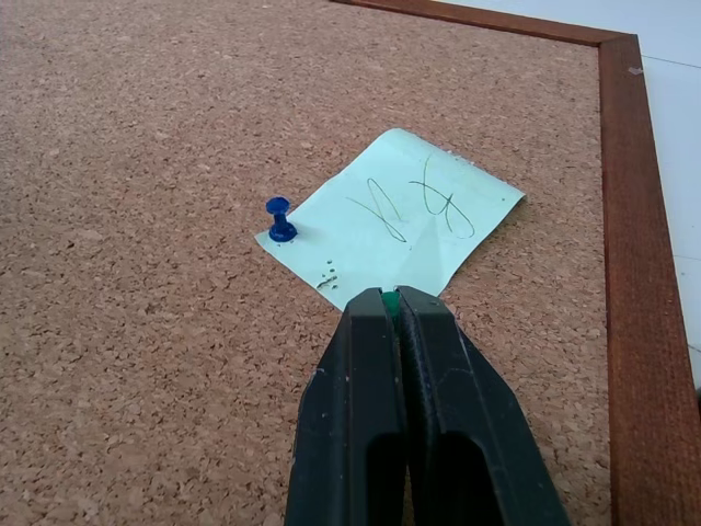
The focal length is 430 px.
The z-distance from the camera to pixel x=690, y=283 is 13.2 centimetres.
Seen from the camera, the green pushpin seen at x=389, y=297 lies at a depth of 9.6 centimetres.
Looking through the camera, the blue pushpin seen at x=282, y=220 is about 12.2 centimetres away.
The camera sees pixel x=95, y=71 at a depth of 18.2 centimetres.
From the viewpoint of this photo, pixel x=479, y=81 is 18.6 centimetres away.
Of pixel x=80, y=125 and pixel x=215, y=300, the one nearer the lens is pixel x=215, y=300.
